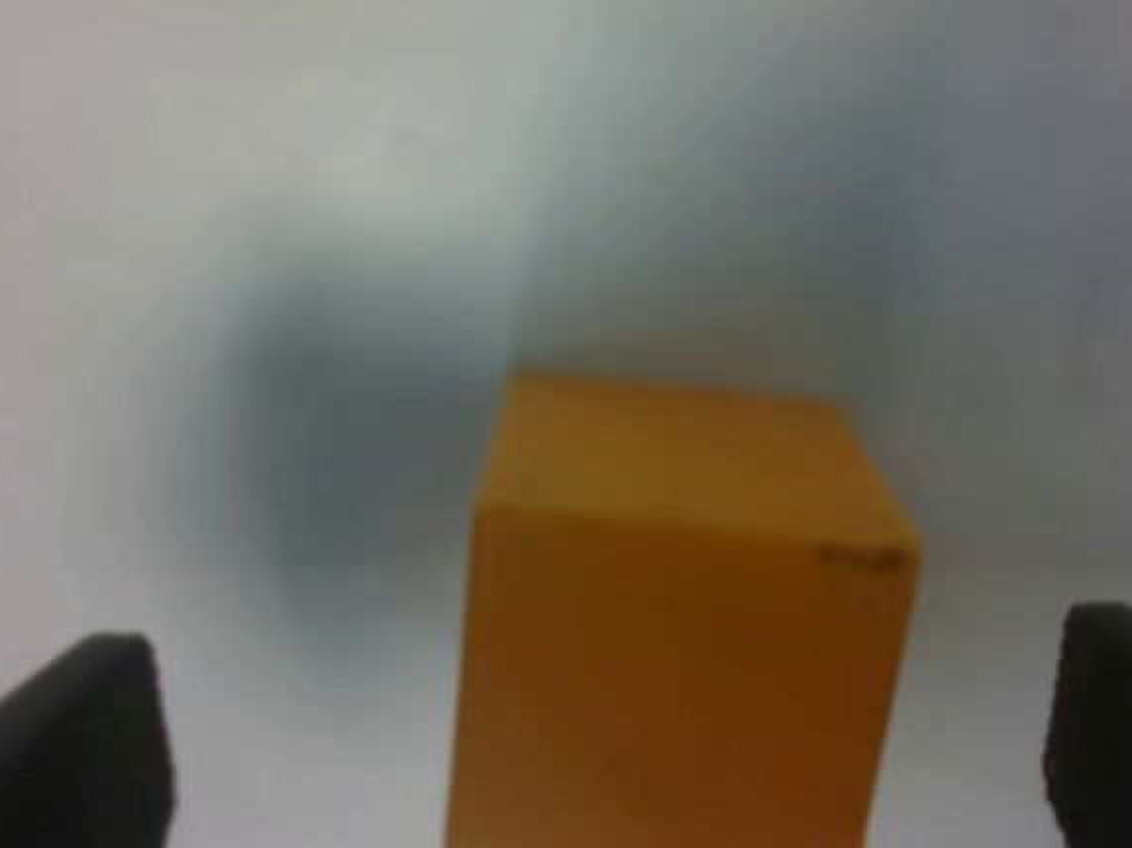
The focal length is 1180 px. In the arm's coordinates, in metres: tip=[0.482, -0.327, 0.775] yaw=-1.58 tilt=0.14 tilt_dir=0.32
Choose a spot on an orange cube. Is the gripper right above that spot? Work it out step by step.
Orange cube: pixel (695, 562)
Going straight down, the gripper lands at: (595, 687)
Error right in the picture ≈ 0.010 m
Error up in the picture ≈ 0.016 m
Picture right, in the arm's axes = (cos(yaw), sin(yaw)) = (cos(-1.58), sin(-1.58)) = (-0.009, -1.000)
Picture up, in the arm's axes = (-sin(yaw), cos(yaw)) = (1.000, -0.009)
Move = error right · picture right + error up · picture up = 0.010 · (-0.009, -1.000) + 0.016 · (1.000, -0.009) = (0.016, -0.010) m
New position = tip + move = (0.482, -0.327) + (0.016, -0.010) = (0.498, -0.337) m
Distance to move = √(0.016² + (-0.010)²) = 0.019 m
Lined up (within 0.02 m)? 0.019 < 0.02, so yes
